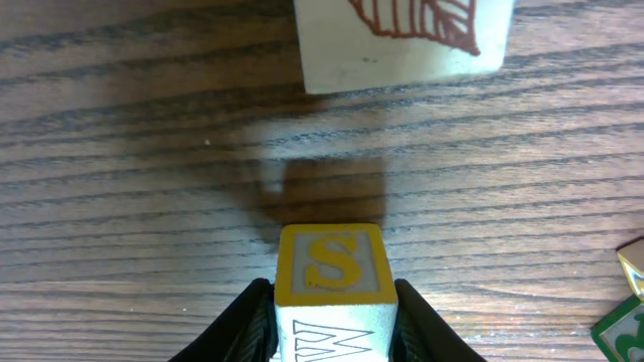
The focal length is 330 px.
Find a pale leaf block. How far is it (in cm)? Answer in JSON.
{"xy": [403, 41], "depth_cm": 4.6}
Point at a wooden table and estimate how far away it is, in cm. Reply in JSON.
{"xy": [122, 202], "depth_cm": 9.5}
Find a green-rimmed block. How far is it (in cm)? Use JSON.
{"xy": [626, 327], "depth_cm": 12.7}
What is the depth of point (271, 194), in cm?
9.5
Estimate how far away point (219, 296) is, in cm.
11.8
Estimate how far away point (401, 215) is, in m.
0.10
